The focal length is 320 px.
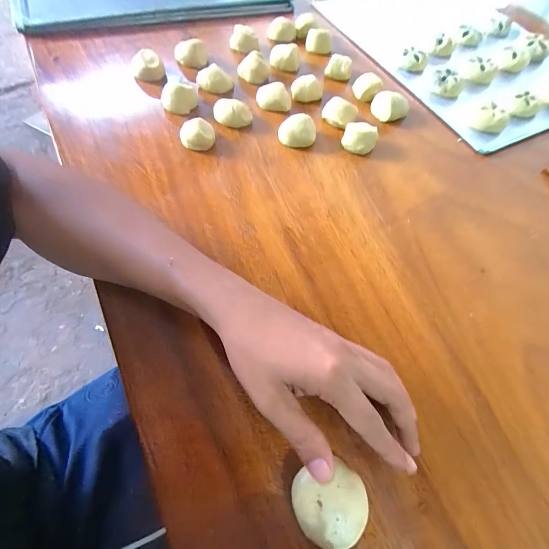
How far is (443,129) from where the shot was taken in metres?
0.45

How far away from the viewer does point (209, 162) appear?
14.96 inches

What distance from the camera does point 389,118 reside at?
0.44 metres

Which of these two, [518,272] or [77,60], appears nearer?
[518,272]

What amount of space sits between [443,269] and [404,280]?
45mm

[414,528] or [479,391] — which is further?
[479,391]

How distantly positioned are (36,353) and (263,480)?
1.08 metres

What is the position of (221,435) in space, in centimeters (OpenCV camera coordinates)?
(-4.1, 12.5, 24.2)

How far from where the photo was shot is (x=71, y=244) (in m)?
0.26

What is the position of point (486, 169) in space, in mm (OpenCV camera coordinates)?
(273, -135, 411)

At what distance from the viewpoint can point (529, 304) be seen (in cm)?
31.2

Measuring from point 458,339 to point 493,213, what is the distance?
0.17m

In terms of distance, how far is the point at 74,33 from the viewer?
1.628ft

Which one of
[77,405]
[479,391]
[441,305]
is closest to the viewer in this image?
[479,391]

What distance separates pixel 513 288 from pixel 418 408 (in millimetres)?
168

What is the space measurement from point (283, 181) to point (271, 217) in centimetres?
5.9

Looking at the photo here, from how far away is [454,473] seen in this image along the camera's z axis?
240 mm

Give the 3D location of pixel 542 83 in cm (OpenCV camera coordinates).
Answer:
(40.5, -28.7, 48.5)

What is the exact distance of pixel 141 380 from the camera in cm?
25.7

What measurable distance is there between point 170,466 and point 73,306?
1038mm

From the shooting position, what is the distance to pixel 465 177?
402 millimetres

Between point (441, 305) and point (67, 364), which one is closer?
point (441, 305)

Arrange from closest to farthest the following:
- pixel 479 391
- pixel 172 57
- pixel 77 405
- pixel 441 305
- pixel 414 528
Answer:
pixel 414 528, pixel 479 391, pixel 441 305, pixel 77 405, pixel 172 57
